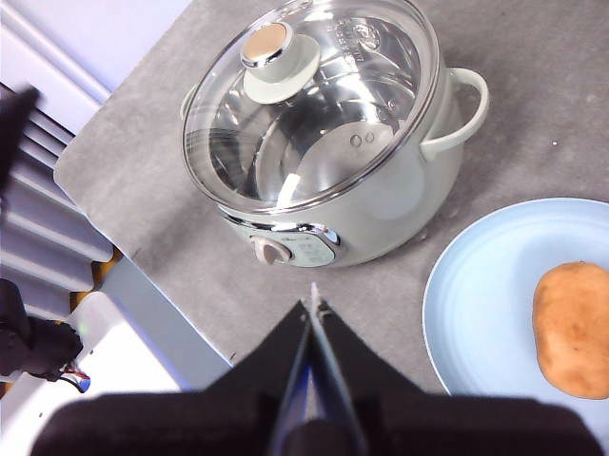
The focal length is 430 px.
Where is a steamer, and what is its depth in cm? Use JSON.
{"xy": [381, 204], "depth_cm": 33.6}
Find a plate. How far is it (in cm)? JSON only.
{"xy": [477, 305], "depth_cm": 36.1}
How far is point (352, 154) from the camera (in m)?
0.471
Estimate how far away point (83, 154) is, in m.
0.734
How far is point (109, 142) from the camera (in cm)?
71.8
